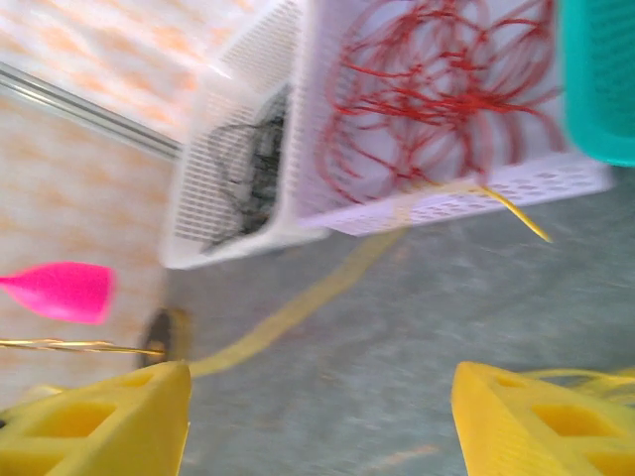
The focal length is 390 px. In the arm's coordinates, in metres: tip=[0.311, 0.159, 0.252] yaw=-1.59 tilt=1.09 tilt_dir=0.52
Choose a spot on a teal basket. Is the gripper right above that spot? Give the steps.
Teal basket: at (598, 27)
Going straight down, the gripper lands at: (581, 394)
Gap right in the picture ~ 0.074 m
Gap up in the picture ~ 0.183 m
Picture right, in the arm's axes = (cos(yaw), sin(yaw)) = (cos(-1.59), sin(-1.59)) = (-0.019, -1.000)
Picture up, in the arm's axes = (-sin(yaw), cos(yaw)) = (1.000, -0.019)
Move = gap right * picture right + gap up * picture up = 0.074 * (-0.019, -1.000) + 0.183 * (1.000, -0.019) = (0.182, -0.077) m
New position = tip + move = (0.311, 0.159) + (0.182, -0.077) = (0.493, 0.082) m
Length of the move = sqrt(0.182**2 + (-0.077)**2) = 0.198 m
Lined up (within 0.02 m)? 0.198 >= 0.02, so no
